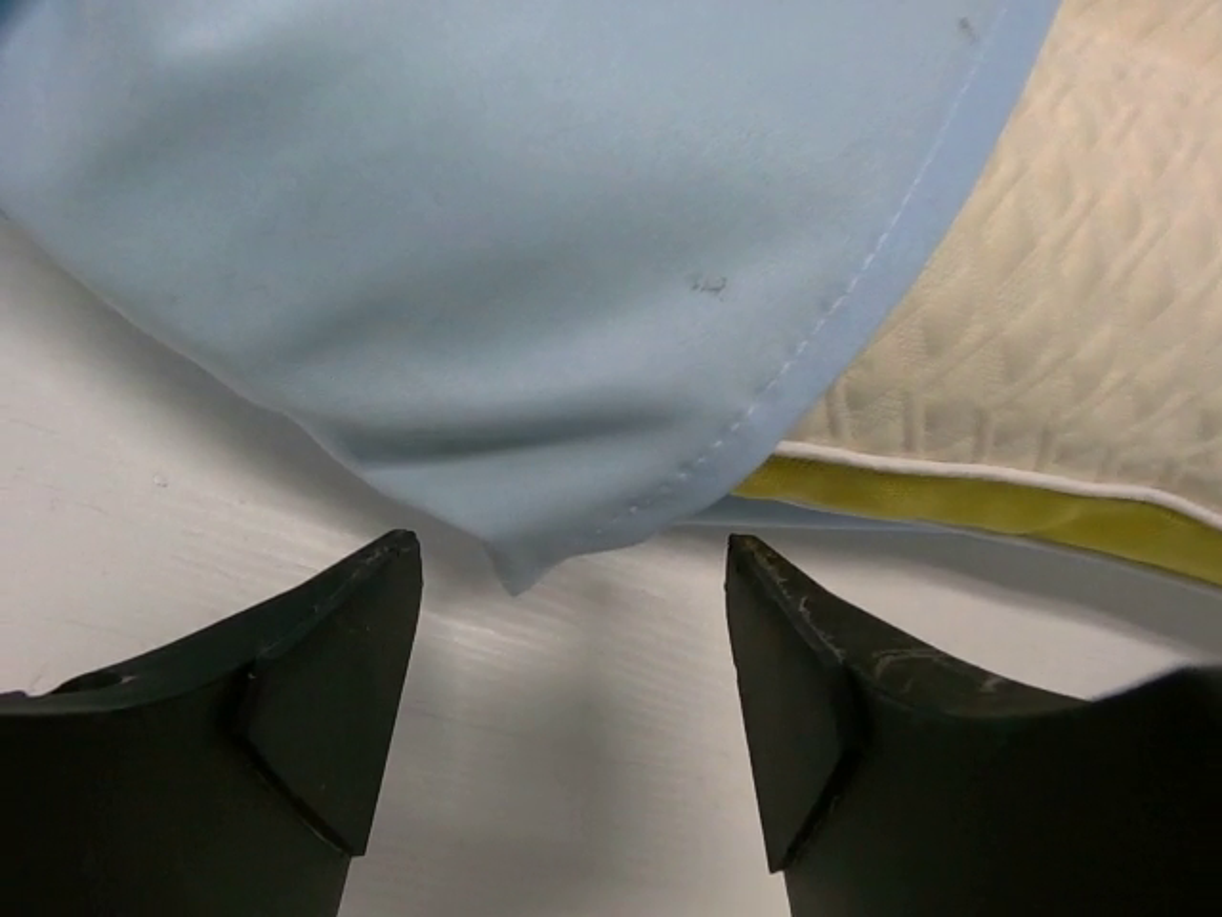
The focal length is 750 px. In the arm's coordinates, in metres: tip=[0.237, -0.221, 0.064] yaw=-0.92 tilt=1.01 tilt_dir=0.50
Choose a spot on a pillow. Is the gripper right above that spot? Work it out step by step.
Pillow: pixel (1033, 396)
Going straight down, the gripper lands at: (569, 550)
Offset right in the image ~ 0.076 m
Offset up in the image ~ 0.027 m
Image right, in the arm's axes = (cos(yaw), sin(yaw)) = (cos(-0.92), sin(-0.92)) = (0.606, -0.796)
Image up, in the arm's axes = (-sin(yaw), cos(yaw)) = (0.796, 0.606)
Move = offset right * image right + offset up * image up = 0.076 * (0.606, -0.796) + 0.027 * (0.796, 0.606) = (0.068, -0.044) m
Goal = tip + move = (0.237, -0.221) + (0.068, -0.044) = (0.305, -0.265) m
Length of the move = sqrt(0.068**2 + (-0.044)**2) = 0.081 m
Lined up (within 0.02 m)? 0.081 >= 0.02, so no
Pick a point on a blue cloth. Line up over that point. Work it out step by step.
Blue cloth: pixel (545, 253)
Going straight down, the gripper lands at: (569, 550)
Offset right in the image ~ -0.012 m
Offset up in the image ~ 0.044 m
Image right, in the arm's axes = (cos(yaw), sin(yaw)) = (cos(-0.92), sin(-0.92)) = (0.606, -0.796)
Image up, in the arm's axes = (-sin(yaw), cos(yaw)) = (0.796, 0.606)
Move = offset right * image right + offset up * image up = -0.012 * (0.606, -0.796) + 0.044 * (0.796, 0.606) = (0.028, 0.036) m
Goal = tip + move = (0.237, -0.221) + (0.028, 0.036) = (0.265, -0.185) m
Length of the move = sqrt(0.028**2 + 0.036**2) = 0.046 m
Lined up before the move (within 0.02 m)? 0.046 >= 0.02, so no
